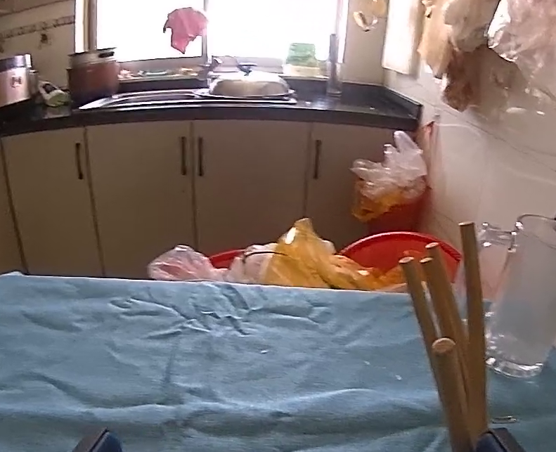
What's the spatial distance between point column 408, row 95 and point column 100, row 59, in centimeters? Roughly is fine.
Approximately 118 cm.
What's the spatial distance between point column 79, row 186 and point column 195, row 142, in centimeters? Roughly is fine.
Approximately 44 cm.
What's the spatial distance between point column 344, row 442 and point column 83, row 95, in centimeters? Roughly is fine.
Approximately 171 cm.
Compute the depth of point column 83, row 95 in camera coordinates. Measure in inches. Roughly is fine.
Roughly 63 in.
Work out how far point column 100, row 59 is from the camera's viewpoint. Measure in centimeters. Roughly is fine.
Depth: 155 cm.
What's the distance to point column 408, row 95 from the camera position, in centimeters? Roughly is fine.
It's 141 cm away.
